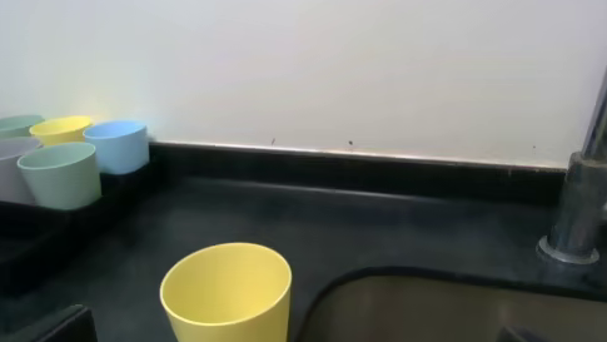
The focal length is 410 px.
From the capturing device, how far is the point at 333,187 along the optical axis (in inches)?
20.92

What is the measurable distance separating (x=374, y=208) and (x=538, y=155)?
20.1 centimetres

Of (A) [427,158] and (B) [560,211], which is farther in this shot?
(A) [427,158]

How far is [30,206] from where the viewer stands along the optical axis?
42.9cm

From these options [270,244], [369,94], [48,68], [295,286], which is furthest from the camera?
[48,68]

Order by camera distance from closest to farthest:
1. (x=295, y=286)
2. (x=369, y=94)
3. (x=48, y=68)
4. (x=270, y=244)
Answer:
(x=295, y=286) < (x=270, y=244) < (x=369, y=94) < (x=48, y=68)

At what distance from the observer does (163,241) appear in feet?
1.419

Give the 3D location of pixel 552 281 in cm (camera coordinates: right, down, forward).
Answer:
(22.5, 10.0, 36.6)

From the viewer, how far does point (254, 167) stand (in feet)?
1.802

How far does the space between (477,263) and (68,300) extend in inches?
14.99

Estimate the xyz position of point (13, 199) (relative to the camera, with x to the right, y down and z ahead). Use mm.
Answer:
(-341, 34, 469)

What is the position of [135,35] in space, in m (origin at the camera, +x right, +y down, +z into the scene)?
(-0.217, -0.174, 0.532)

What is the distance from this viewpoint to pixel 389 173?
0.512 m

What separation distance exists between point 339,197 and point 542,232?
0.226 meters

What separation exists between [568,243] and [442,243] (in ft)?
0.374

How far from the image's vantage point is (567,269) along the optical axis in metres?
0.378

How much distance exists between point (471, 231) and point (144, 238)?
354mm

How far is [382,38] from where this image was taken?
471 mm

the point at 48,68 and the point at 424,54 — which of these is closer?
the point at 424,54

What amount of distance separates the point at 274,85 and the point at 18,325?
365 mm

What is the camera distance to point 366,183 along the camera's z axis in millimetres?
521

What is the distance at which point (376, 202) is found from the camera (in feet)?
1.640

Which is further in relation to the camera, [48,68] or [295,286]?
[48,68]
